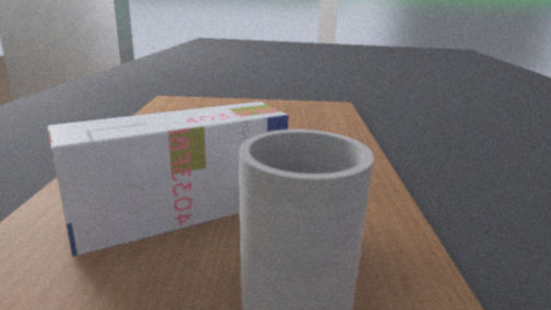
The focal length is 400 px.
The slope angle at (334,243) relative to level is 89°.
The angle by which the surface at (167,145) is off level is 90°.
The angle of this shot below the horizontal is 22°.
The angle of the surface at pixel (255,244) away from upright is 1°.
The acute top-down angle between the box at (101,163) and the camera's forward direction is 59°.
